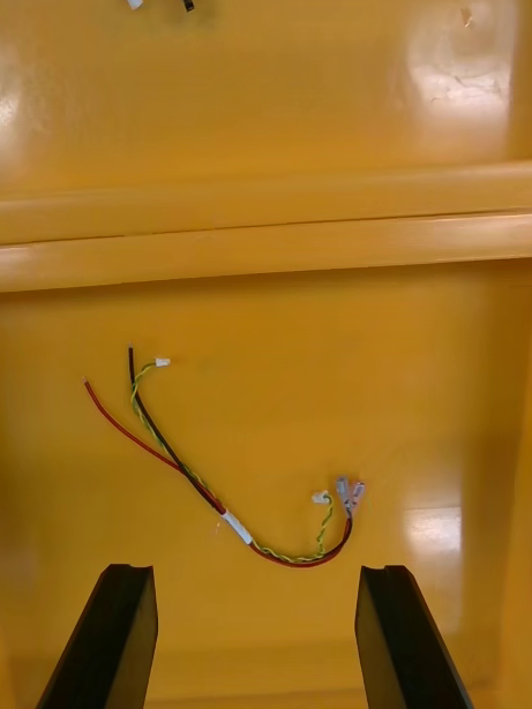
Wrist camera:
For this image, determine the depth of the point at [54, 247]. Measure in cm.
14.5 centimetres from the camera.

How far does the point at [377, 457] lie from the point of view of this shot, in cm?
It's about 24.2 centimetres away.

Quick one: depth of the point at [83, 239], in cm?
Approximately 14.6 centimetres.

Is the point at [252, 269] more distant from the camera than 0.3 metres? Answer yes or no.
No.

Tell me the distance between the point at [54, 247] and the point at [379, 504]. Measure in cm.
About 20.4 centimetres, straight-line.

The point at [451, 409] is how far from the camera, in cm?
I'd estimate 23.6 centimetres.

